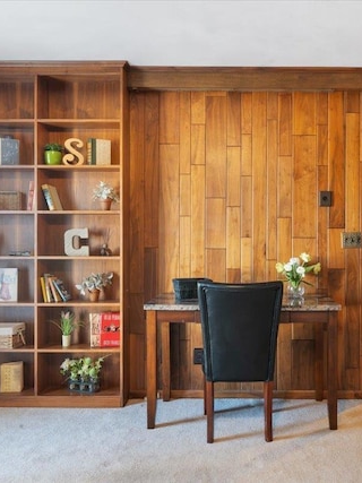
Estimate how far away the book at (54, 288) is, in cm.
299.0
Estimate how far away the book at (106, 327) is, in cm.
303.3
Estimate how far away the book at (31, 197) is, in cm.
306.8
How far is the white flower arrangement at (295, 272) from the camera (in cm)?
280.3
